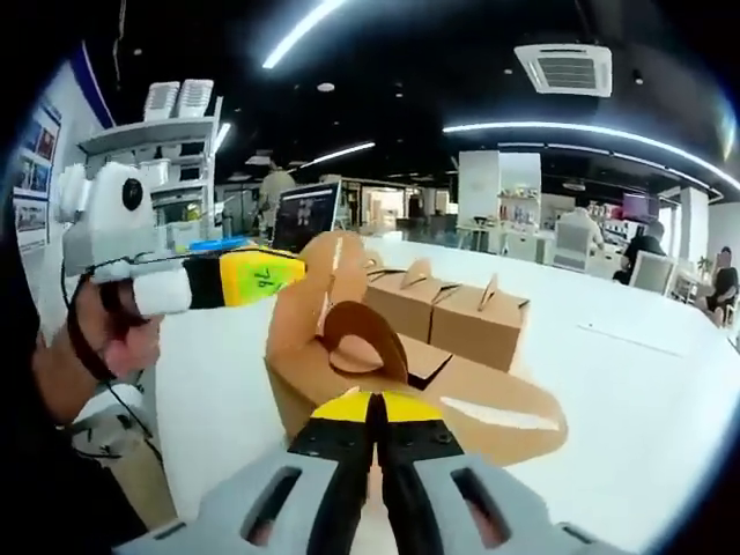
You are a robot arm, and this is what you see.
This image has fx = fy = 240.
The camera sees the spot at [228, 95] at a depth of 215.9 cm.
The camera is separated from the spot at [186, 238] by 155.5 cm.
Weighing the spot at [346, 386] against the spot at [237, 419] for camera distance, the nearer is the spot at [346, 386].
In this photo, of the spot at [442, 248] and the spot at [302, 399], the one closer to the camera is the spot at [302, 399].
Along the camera's viewing axis, the spot at [374, 78] is 224.4 cm out.
The spot at [186, 238] lies at a distance from the spot at [302, 399] of about 212.8 cm.
